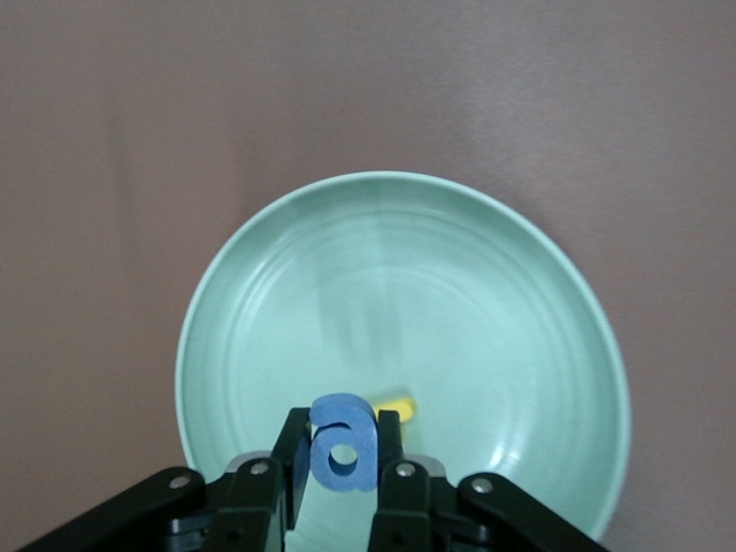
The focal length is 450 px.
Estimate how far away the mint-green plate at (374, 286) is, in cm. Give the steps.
True size ≈ 18.9 cm
Edges: (189, 308), (624, 373)
Size in the image = sqrt((624 - 189)^2 + (373 - 308)^2) = 440 px
Distance = focal length * true size / size in the image = 450 * 18.9 / 440 = 19.3 cm
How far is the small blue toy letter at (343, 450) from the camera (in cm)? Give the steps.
True size ≈ 3.1 cm
Edges: (342, 393), (344, 491)
Size in the image = sqrt((344 - 342)^2 + (491 - 393)^2) = 98 px
Distance = focal length * true size / size in the image = 450 * 3.1 / 98 = 14.2 cm
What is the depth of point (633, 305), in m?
0.188
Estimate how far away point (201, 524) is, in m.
0.106
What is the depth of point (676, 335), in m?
0.184
